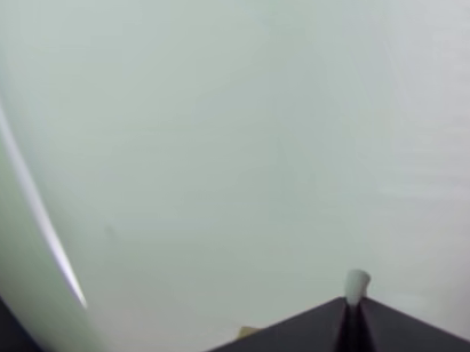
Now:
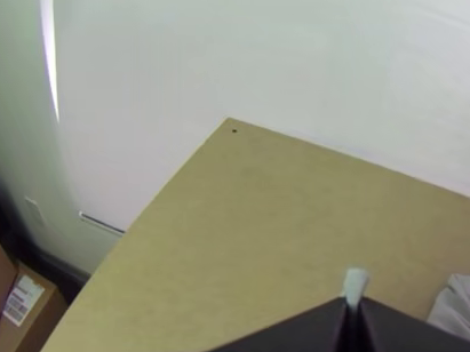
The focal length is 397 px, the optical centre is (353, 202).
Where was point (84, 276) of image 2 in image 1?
out of view
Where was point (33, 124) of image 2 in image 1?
[70, 317]
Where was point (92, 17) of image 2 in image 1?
[93, 247]
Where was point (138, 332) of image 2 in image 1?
out of view
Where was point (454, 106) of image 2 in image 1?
[444, 297]
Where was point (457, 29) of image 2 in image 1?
[430, 238]
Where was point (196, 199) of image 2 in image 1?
out of view
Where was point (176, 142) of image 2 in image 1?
[206, 341]
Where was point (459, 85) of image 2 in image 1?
[443, 281]
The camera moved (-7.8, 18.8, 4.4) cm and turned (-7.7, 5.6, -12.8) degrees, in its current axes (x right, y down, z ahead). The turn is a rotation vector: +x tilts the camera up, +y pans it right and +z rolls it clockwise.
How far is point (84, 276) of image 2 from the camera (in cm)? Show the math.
In image 1: out of view, so can't triangulate
Depth ≈ 101.8 cm
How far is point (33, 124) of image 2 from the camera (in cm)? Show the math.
In image 1: (70, 317)
Lens distortion: too large to triangulate
Depth ≈ 64.4 cm
